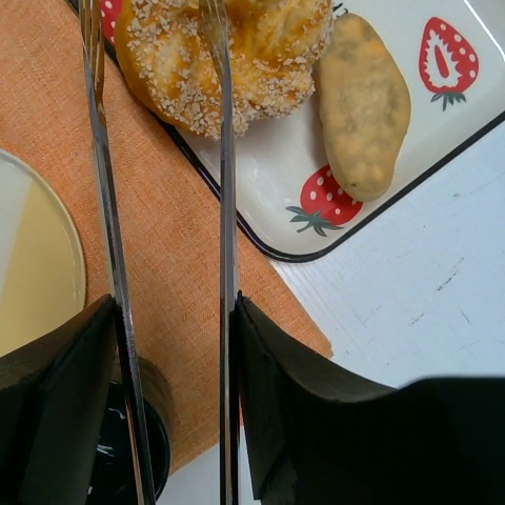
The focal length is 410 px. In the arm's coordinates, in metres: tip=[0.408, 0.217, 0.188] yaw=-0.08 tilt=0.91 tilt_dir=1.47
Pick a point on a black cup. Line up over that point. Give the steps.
Black cup: at (112, 484)
Spot straight below the gripper: (177, 286)
Error right in the image ≈ -0.041 m
Error up in the image ≈ -0.127 m
Image right, in the arm's axes = (cos(yaw), sin(yaw)) = (cos(-0.08), sin(-0.08)) = (0.997, -0.080)
Image up, in the arm's axes = (-sin(yaw), cos(yaw)) = (0.080, 0.997)
Move = error right × image right + error up × image up = -0.041 × (0.997, -0.080) + (-0.127) × (0.080, 0.997) = (-0.051, -0.123) m
New position = tip + move = (0.408, 0.217) + (-0.051, -0.123) = (0.357, 0.094) m
Distance to move = √((-0.051)² + (-0.123)²) = 0.133 m
Lined up before the move (within 0.02 m)? 0.133 ≥ 0.02, so no
